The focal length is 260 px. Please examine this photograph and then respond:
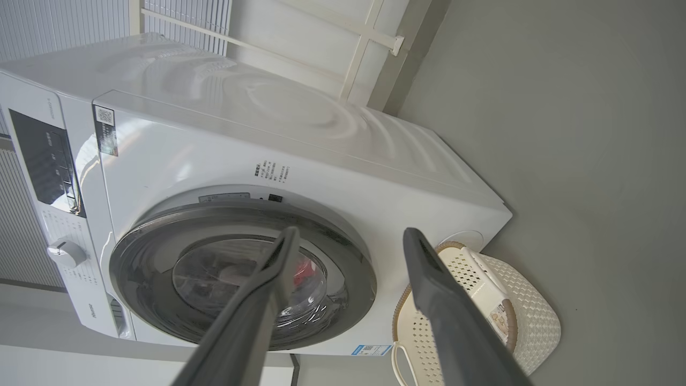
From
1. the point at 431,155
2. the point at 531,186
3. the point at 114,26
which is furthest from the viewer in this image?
the point at 114,26

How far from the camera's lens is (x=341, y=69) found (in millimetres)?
1188

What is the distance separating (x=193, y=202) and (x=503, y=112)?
2.311 feet

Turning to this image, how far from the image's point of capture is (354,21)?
1.056 m

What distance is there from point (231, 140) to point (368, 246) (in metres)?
0.308

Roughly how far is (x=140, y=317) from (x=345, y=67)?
118.0 centimetres

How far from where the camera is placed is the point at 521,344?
366 mm

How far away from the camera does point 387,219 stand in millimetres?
486

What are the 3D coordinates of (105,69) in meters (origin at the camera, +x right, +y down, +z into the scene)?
(-0.371, -0.229, 0.392)

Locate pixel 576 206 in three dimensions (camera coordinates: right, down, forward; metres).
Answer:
(0.404, -0.016, 0.441)

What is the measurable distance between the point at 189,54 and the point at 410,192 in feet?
1.941

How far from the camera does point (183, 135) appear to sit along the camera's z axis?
35.1cm

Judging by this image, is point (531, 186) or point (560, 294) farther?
point (531, 186)

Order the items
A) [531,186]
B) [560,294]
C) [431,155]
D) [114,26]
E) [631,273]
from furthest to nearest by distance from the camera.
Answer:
[114,26], [431,155], [531,186], [560,294], [631,273]

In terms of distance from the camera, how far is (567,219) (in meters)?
0.451

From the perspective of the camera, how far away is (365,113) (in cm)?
74.2

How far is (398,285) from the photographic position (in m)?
0.620

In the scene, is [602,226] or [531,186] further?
[531,186]

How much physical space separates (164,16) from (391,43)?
87.4cm

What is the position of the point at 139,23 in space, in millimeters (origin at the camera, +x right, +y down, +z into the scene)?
(-701, -665, 864)

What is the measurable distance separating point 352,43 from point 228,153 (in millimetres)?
1021

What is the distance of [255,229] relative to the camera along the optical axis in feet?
1.401
